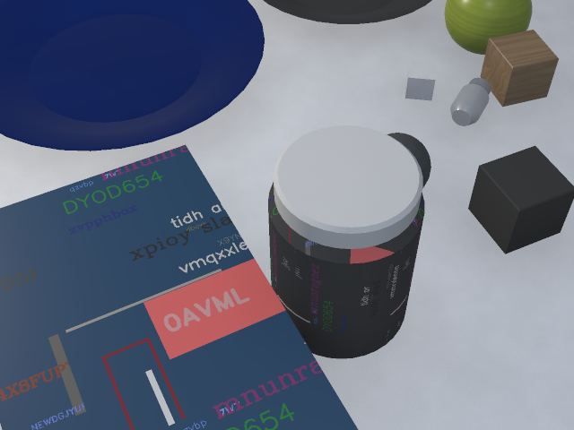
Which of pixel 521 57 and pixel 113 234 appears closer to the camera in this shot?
pixel 113 234

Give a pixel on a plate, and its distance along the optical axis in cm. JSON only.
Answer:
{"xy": [121, 68], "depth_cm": 59.2}

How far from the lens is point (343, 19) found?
61.4 centimetres

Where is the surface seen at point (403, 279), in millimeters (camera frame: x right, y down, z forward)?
(58, 33, 390)

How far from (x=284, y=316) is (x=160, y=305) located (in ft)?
0.218

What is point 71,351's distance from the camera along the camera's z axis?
0.393 meters

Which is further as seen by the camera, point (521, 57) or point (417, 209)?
point (521, 57)

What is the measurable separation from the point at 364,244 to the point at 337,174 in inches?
1.48

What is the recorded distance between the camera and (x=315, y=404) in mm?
373

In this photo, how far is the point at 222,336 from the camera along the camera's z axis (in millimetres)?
399

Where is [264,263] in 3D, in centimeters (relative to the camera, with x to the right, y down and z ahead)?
(-1.4, 3.0, 47.4)

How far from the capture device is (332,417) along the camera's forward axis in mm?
369

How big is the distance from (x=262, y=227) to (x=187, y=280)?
85 millimetres

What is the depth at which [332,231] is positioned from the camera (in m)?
0.348

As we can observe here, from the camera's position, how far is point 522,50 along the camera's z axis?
551 millimetres

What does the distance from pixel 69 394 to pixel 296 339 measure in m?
0.114

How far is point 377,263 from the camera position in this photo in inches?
14.27
